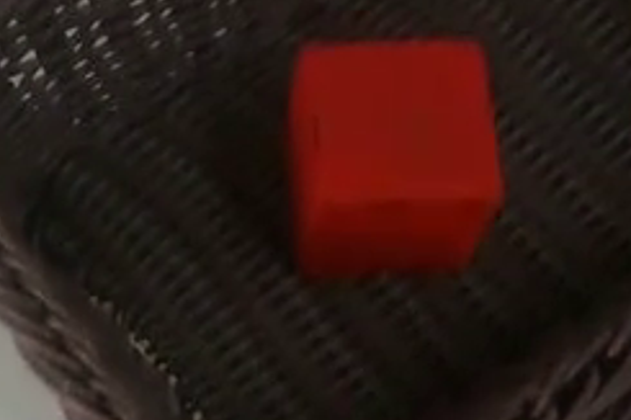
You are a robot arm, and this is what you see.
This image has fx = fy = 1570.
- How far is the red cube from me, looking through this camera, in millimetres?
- 418 mm.
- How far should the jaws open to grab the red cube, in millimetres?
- 54 mm.
